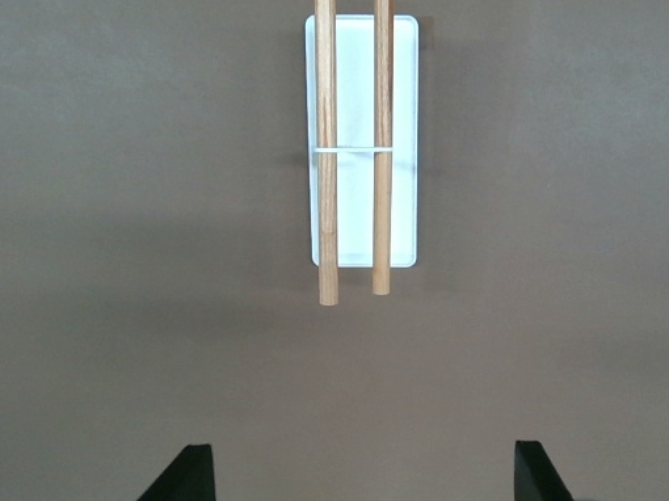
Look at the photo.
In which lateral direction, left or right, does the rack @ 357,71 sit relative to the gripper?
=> left
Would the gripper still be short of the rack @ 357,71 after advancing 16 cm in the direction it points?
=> yes
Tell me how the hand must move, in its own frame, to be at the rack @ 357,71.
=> left by 3.0 cm / up by 21.2 cm / forward by 33.6 cm
